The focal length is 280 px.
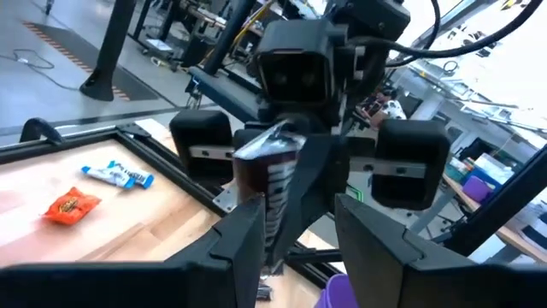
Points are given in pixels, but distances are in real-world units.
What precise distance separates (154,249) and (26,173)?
243mm

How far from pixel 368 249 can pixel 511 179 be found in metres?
0.531

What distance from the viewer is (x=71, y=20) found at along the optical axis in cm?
331.6

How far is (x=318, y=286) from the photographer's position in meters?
0.599

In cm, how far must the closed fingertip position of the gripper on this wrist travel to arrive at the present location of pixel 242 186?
2.5

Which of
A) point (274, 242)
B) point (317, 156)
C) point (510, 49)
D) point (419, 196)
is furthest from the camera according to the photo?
point (510, 49)

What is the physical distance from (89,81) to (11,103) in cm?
62.9

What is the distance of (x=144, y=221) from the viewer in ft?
1.637

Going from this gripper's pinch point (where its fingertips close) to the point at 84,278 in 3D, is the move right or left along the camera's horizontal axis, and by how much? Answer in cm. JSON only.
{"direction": "left", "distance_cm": 3.5}

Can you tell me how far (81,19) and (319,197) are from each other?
4.612 meters

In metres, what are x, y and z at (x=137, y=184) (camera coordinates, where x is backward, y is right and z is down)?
(-0.562, -0.283, 0.057)

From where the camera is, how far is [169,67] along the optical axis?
158.21 inches

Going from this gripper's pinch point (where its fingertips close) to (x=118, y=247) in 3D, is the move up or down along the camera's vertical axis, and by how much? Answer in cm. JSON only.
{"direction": "down", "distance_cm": 12.3}

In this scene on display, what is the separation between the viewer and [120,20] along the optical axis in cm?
207.6

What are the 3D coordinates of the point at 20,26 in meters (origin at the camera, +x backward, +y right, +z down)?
(-2.653, -2.471, -1.250)

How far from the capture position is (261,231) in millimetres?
90

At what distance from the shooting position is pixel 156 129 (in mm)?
777

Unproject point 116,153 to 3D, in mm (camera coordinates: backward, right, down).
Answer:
(-609, -353, -7)

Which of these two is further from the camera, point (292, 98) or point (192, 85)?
point (192, 85)

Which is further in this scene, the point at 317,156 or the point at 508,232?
the point at 508,232

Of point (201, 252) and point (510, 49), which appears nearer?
point (201, 252)

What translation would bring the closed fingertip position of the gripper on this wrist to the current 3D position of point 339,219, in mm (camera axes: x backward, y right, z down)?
(11, 13, 3)

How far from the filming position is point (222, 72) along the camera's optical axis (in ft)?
3.568

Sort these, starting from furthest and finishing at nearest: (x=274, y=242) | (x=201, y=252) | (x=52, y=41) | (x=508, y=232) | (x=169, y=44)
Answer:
(x=169, y=44) > (x=52, y=41) > (x=508, y=232) > (x=274, y=242) > (x=201, y=252)

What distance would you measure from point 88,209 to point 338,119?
0.438 metres

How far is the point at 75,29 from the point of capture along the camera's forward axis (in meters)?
3.212

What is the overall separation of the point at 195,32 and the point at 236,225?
445.5cm
